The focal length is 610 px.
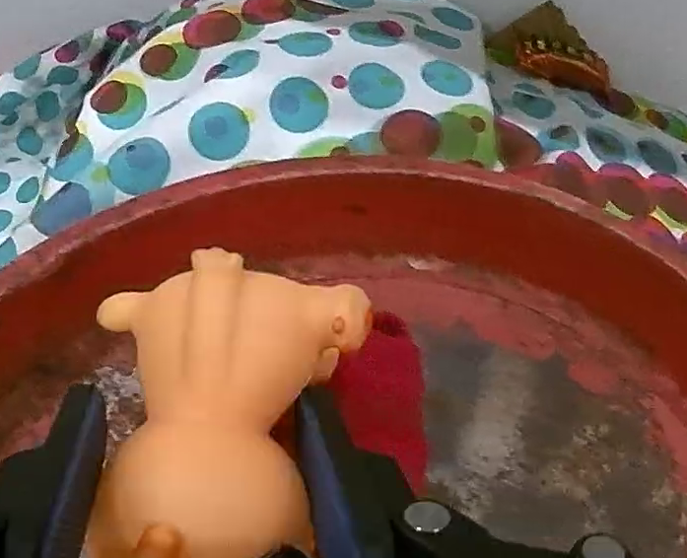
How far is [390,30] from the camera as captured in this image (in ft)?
0.90

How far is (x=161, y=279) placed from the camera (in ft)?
0.64

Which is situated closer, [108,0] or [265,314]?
[265,314]

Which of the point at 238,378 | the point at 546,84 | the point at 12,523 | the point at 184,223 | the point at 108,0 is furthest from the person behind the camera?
the point at 108,0

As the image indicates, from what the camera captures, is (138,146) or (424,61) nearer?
(138,146)

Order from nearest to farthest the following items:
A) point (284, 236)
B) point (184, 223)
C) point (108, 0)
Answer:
point (184, 223) < point (284, 236) < point (108, 0)

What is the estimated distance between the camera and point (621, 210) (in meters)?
0.26

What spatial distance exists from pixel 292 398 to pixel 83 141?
0.20 m

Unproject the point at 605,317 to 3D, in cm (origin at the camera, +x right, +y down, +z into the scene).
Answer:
(10.3, 1.6, 21.9)

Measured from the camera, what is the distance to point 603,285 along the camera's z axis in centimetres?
21.2

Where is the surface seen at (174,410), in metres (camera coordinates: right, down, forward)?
(-0.029, 0.023, 0.101)

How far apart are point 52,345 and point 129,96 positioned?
0.447 ft

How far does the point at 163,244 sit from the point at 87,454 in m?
0.11

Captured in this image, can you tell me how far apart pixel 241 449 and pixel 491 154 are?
0.19 metres

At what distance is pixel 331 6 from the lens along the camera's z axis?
0.28 metres

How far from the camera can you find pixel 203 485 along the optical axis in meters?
0.09

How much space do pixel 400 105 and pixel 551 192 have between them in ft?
0.26

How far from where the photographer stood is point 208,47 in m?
0.26

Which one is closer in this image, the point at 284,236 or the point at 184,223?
the point at 184,223

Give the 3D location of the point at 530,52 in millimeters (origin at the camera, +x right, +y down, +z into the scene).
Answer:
(107, -118, 304)

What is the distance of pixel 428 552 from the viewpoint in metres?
0.07

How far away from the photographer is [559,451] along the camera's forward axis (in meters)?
0.19

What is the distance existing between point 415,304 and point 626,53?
219mm
